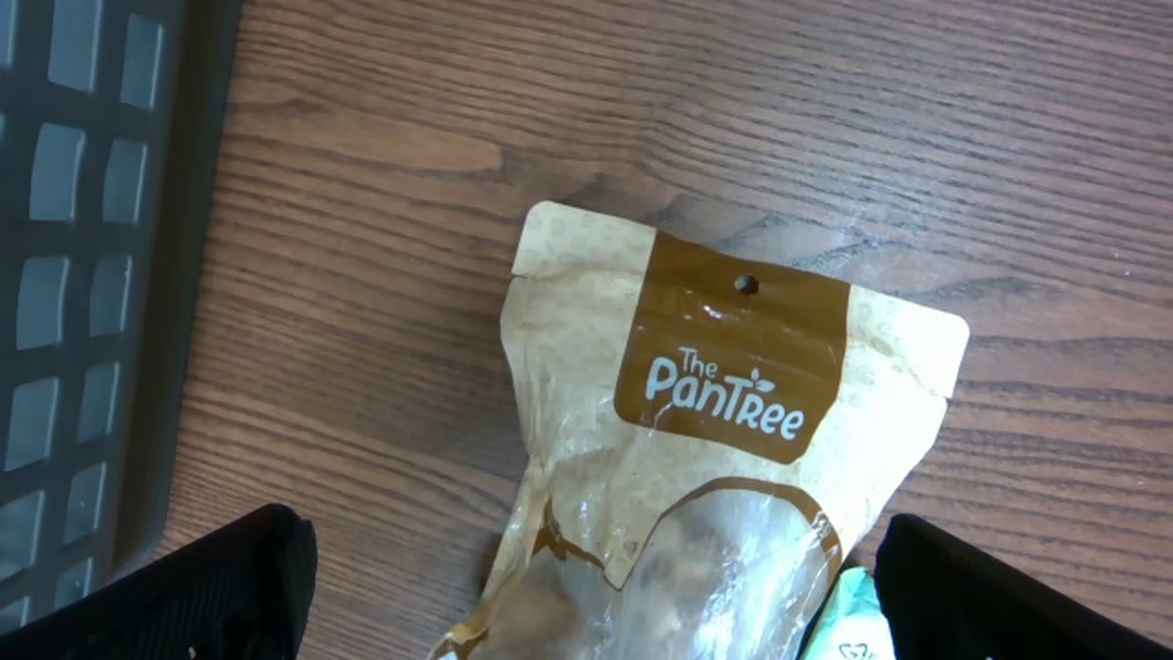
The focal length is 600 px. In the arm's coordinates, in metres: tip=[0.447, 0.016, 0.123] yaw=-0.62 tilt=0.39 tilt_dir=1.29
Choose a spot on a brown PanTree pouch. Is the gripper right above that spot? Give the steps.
Brown PanTree pouch: at (735, 384)
Where the gripper would land: (624, 417)
Gap right in the picture ~ 0.033 m
Gap up in the picture ~ 0.010 m
Picture right, in the arm's axes = (cos(yaw), sin(yaw)) = (cos(-0.62), sin(-0.62)) = (0.814, -0.581)
Picture up, in the arm's axes = (-sin(yaw), cos(yaw)) = (0.581, 0.814)
Move = gap right * picture right + gap up * picture up = 0.033 * (0.814, -0.581) + 0.010 * (0.581, 0.814) = (0.033, -0.011) m
Target = tip + move = (0.447, 0.016) + (0.033, -0.011) = (0.480, 0.005) m
Distance to move = sqrt(0.033**2 + (-0.011)**2) = 0.035 m
Lined up (within 0.02 m)? 0.035 >= 0.02, so no
